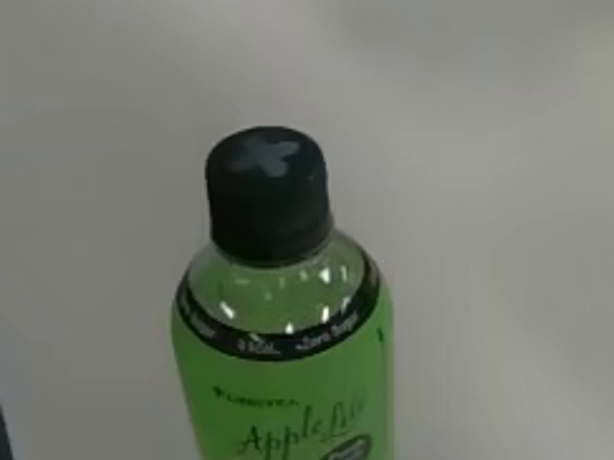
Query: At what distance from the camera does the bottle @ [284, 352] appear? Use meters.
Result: 0.257
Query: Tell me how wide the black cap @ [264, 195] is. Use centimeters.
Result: 2.9
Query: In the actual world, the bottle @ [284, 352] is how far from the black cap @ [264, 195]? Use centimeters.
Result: 4.4
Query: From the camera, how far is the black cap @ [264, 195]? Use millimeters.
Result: 237
